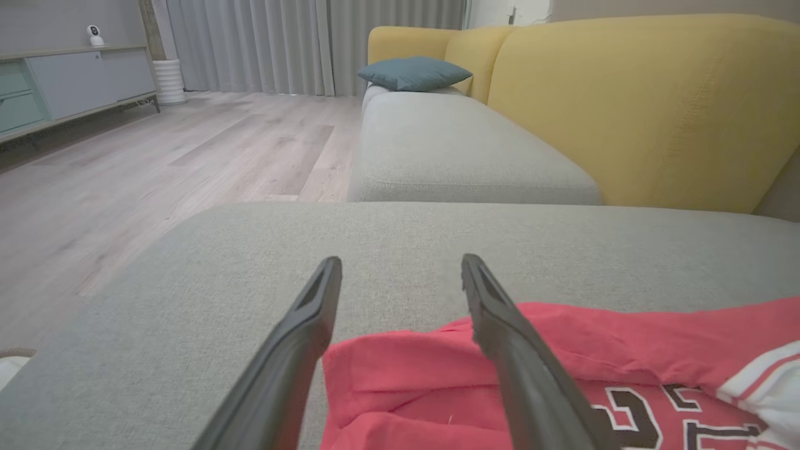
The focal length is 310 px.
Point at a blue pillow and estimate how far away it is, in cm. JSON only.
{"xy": [412, 72], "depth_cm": 157.2}
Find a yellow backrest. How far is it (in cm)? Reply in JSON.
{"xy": [624, 106], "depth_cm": 65.9}
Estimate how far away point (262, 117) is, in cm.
243.7
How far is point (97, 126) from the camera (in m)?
2.058
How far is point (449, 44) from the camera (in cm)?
241.1
